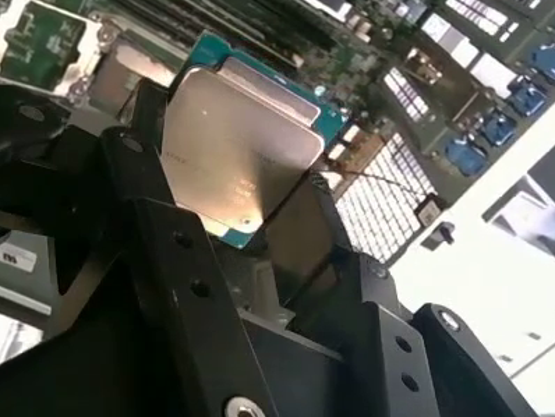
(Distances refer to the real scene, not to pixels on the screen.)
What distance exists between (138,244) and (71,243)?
0.027 m

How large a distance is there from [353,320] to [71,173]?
0.195 ft

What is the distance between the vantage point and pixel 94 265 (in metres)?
0.092

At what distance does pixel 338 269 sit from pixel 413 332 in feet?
0.092

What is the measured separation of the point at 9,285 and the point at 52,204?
229 mm

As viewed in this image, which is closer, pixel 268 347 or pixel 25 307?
pixel 268 347

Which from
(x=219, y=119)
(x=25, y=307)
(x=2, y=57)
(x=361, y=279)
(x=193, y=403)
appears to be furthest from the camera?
(x=2, y=57)

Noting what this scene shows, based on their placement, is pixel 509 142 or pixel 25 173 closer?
pixel 25 173

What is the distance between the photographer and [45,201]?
10.0cm

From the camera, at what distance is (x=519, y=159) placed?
0.903 ft

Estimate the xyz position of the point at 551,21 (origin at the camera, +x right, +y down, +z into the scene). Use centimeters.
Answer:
(13.3, -9.2, 27.9)

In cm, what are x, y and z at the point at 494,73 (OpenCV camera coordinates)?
(11.2, -7.1, 29.7)

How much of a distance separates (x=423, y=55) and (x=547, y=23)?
82 mm

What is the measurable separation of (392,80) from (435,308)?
0.285 m

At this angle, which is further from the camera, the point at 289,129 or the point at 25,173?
the point at 289,129

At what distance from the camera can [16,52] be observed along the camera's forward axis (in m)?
0.360

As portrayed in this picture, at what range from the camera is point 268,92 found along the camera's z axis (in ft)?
0.445

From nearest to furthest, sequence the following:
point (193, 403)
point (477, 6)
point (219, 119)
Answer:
point (193, 403) < point (219, 119) < point (477, 6)

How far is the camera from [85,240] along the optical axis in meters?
0.099

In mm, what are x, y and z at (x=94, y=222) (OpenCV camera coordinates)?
(-33, 3, 98)

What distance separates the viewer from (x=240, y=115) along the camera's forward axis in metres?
0.135

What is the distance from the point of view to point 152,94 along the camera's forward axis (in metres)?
0.137

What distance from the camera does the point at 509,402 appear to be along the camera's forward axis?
102 mm
